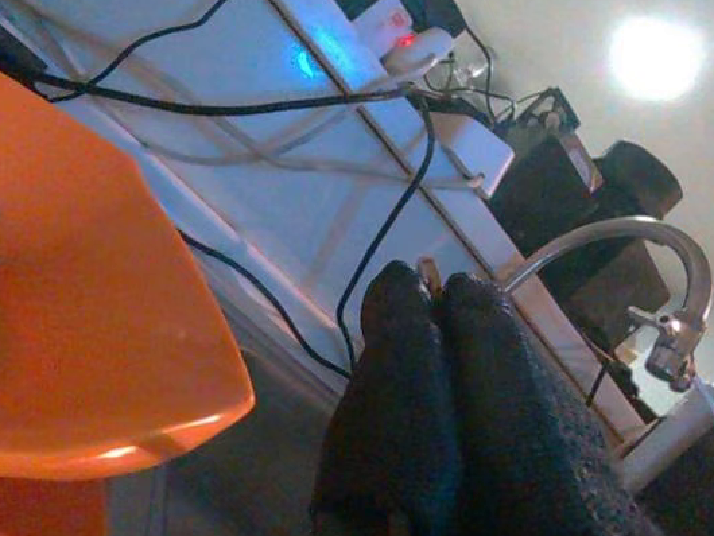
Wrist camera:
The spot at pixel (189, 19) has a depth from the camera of 414 mm.
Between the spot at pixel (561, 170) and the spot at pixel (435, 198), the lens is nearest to the spot at pixel (435, 198).
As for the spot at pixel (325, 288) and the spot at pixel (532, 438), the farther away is the spot at pixel (325, 288).
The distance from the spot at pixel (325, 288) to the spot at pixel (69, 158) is 315 mm.
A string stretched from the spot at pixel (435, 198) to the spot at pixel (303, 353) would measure 199 mm.
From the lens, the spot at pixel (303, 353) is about 538 mm away.
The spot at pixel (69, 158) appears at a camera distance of 251 mm.
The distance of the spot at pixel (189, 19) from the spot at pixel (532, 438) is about 436 mm.
